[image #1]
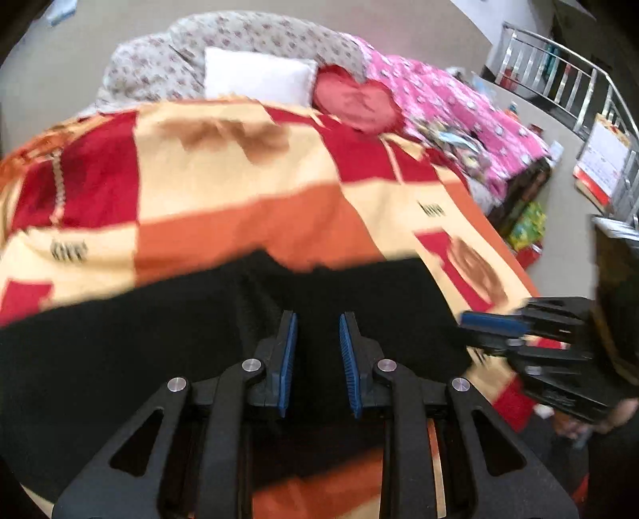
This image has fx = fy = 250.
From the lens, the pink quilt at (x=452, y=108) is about 0.888 meters away.
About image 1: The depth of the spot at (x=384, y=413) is 0.064 meters.
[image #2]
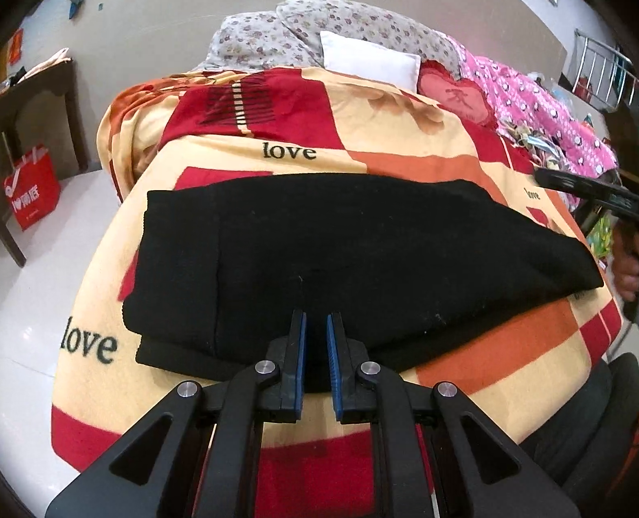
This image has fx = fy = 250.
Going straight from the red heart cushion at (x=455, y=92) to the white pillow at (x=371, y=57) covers 0.395 meters.
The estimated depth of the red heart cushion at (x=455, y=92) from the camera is 0.769 meters.
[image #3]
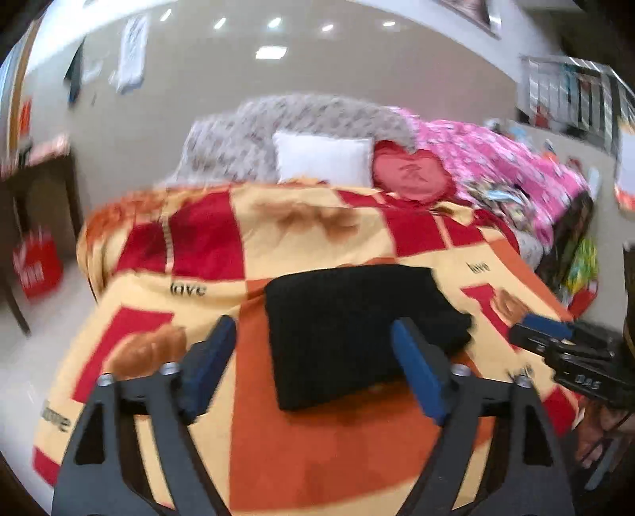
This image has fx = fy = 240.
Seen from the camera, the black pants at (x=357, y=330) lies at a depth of 0.212 meters.
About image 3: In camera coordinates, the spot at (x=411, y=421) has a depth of 0.171 meters.
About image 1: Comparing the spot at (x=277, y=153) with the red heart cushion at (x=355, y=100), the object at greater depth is the red heart cushion at (x=355, y=100).
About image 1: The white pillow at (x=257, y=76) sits 0.627 meters from the camera.
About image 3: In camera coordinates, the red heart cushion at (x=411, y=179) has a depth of 0.943 meters.
